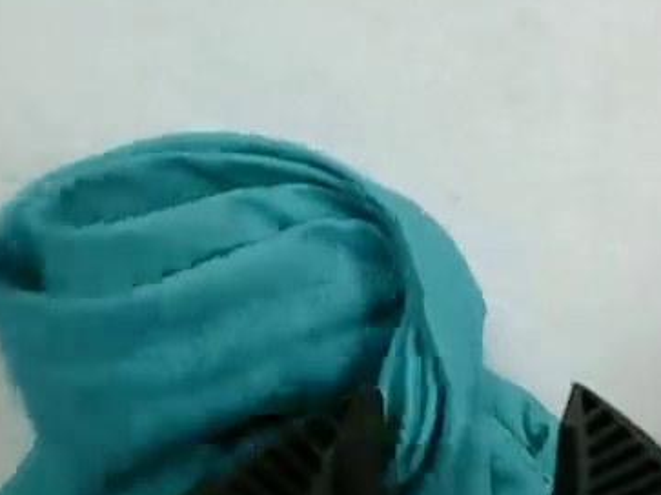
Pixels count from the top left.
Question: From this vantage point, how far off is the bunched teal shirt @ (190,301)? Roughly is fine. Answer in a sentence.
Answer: It's about 0.14 m away.

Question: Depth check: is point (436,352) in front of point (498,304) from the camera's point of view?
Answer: yes

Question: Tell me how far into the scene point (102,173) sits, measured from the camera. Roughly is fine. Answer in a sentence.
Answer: Its depth is about 0.14 m.

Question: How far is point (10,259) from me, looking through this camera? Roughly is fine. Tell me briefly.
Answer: About 0.14 m.

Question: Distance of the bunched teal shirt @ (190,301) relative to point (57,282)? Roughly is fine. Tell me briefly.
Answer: Just about 0.02 m.

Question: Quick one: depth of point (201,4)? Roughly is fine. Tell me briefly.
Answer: Close to 0.15 m.

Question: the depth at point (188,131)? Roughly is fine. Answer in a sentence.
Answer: The camera is 0.15 m from point (188,131).

